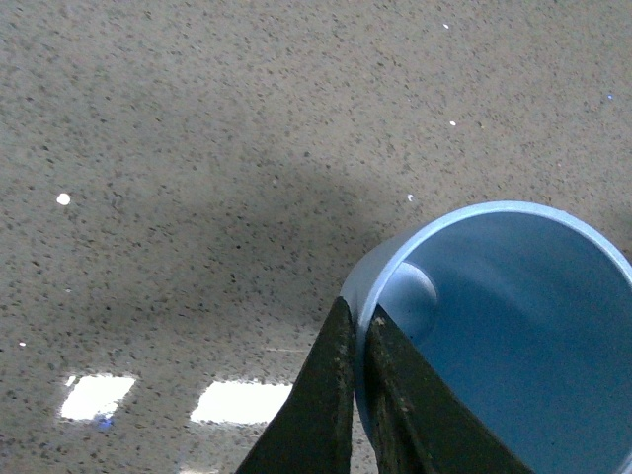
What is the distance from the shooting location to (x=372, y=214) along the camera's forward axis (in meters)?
0.24

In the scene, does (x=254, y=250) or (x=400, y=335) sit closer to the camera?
(x=400, y=335)

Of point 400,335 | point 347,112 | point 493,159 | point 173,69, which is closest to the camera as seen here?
point 400,335

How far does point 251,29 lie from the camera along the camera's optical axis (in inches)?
8.97

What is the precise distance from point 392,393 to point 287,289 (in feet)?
0.48

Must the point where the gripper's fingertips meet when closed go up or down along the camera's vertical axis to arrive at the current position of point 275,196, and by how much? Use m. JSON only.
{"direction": "up", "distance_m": 0.045}

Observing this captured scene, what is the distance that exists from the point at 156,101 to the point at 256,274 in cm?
10.4

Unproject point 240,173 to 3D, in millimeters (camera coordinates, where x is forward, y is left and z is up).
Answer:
(214, 41, 38)

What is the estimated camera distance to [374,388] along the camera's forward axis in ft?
0.27

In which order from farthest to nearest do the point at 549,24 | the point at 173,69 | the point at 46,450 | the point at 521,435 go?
the point at 549,24, the point at 173,69, the point at 46,450, the point at 521,435

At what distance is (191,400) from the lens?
0.19m

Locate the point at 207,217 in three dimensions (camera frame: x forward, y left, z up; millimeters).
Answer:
(205, 56, 13)

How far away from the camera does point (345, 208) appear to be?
9.12 inches

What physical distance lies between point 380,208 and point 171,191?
0.12m

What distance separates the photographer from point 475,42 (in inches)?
11.27

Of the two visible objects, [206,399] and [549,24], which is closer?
[206,399]

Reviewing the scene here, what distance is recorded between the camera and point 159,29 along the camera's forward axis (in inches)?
8.26

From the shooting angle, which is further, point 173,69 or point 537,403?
point 173,69

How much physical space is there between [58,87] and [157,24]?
6.1cm

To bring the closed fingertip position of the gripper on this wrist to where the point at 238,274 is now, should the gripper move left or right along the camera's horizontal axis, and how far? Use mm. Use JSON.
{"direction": "left", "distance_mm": 50}

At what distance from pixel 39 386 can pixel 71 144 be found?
0.366 ft

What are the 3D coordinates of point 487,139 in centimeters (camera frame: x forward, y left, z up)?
(27.6, -12.1, 7.3)

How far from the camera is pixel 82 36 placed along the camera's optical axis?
196mm

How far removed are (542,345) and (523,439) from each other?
0.03m

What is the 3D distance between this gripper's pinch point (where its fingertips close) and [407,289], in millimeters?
81

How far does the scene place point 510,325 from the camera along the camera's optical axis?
0.14 metres

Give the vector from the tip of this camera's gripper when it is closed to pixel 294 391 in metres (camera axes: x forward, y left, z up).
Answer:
(-0.033, 0.014, -0.007)
